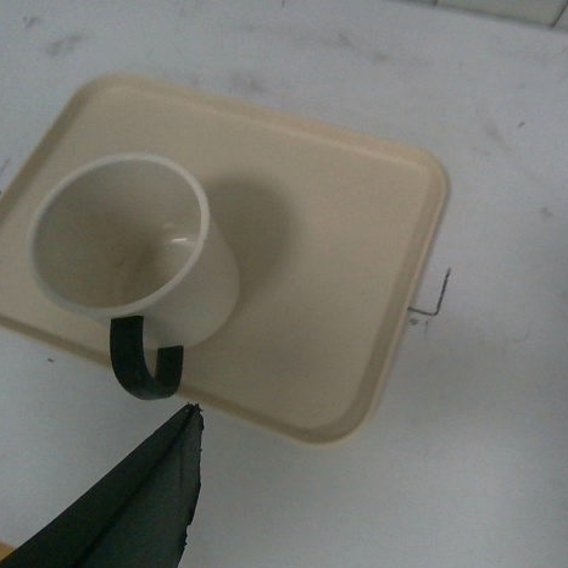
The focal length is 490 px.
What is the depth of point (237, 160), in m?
0.381
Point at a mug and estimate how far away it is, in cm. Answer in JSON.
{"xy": [129, 252], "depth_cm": 32.5}
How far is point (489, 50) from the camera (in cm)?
40.8
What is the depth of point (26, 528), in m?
0.288
